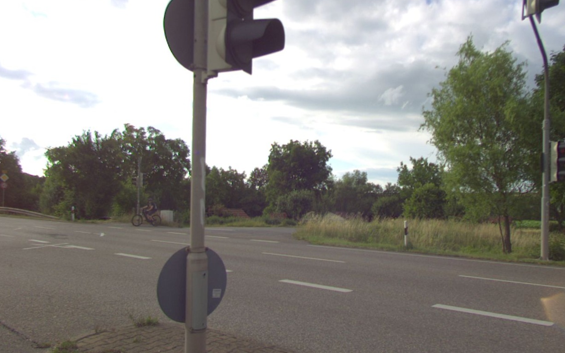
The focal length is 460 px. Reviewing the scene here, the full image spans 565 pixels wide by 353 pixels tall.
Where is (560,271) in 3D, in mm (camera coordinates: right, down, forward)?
(6755, 2239, 11044)

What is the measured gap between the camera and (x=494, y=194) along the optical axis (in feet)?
58.6

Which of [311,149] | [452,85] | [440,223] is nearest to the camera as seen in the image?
[452,85]

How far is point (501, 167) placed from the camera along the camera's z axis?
16.8 metres

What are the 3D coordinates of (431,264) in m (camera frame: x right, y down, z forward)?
(3.96, 2.26, 12.10)

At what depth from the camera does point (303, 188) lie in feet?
225

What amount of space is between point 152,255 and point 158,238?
296 inches

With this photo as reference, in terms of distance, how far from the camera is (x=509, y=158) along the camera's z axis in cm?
1707

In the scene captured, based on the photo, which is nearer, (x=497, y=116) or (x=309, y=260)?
(x=309, y=260)

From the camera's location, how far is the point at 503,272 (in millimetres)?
10447

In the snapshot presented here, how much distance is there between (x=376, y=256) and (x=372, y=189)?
64.5m

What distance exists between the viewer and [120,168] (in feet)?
122

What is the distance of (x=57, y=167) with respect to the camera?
38.1 metres

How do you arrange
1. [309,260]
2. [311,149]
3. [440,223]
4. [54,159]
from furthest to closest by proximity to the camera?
[311,149] → [54,159] → [440,223] → [309,260]

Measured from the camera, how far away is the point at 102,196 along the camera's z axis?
3683cm

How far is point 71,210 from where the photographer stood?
129ft

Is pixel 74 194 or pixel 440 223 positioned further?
pixel 74 194

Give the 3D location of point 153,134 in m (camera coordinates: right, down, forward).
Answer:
(-16.60, -5.26, 59.62)

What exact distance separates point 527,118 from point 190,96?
16671mm

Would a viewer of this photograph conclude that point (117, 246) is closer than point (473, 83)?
Yes

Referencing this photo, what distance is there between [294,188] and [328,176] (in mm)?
5599

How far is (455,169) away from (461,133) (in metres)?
2.12

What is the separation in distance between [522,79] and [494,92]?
1712 mm
